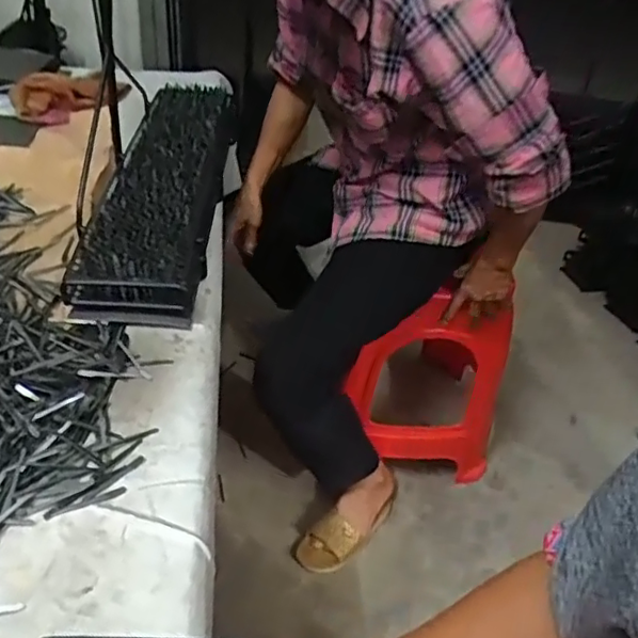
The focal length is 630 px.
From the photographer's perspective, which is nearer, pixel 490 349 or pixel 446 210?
pixel 446 210

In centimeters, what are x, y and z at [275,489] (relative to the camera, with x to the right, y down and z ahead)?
(-9.3, 36.5, 135.9)

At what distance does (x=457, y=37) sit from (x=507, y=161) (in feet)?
0.701

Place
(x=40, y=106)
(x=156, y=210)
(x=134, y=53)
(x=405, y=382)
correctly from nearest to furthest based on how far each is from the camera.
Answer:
(x=156, y=210) → (x=40, y=106) → (x=405, y=382) → (x=134, y=53)

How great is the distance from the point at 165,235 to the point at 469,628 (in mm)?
582

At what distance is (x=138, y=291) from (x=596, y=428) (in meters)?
1.375

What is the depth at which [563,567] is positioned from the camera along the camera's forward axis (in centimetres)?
37.7

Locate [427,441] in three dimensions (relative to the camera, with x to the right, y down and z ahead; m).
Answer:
(0.230, 0.259, 1.344)

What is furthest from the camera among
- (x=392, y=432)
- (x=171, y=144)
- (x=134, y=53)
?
(x=134, y=53)

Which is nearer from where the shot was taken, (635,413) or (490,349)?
(490,349)

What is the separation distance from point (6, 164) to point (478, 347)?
88.3cm

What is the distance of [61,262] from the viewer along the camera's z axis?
0.837m

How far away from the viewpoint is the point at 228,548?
1.181 meters

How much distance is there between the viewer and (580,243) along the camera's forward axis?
2494 millimetres

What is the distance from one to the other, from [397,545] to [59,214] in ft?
2.864

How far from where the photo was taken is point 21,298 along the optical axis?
0.778m

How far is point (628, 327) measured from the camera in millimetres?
2060

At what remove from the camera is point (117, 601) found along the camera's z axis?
0.512 m

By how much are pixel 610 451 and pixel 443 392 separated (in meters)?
0.449

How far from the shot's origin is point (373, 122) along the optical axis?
91.1cm

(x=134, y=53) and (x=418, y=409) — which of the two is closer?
(x=418, y=409)

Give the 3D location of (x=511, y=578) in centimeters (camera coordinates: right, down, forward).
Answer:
(12.4, 16.7, 40.8)

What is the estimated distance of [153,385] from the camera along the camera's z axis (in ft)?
2.296
